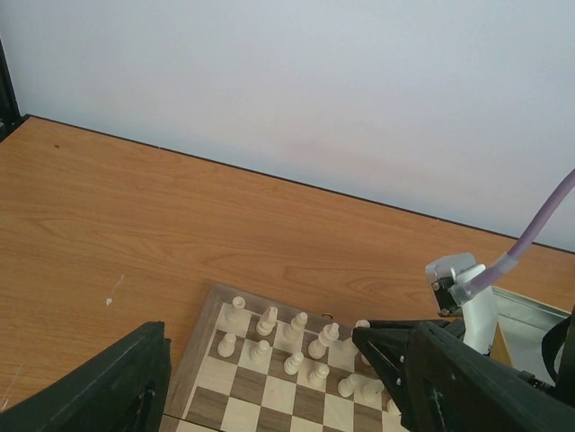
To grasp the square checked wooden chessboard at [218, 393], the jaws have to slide left.
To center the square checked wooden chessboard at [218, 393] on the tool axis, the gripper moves 6 cm left and 21 cm down.
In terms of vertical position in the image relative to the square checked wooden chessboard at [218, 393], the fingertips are further up.
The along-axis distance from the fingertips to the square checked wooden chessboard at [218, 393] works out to 15 cm.
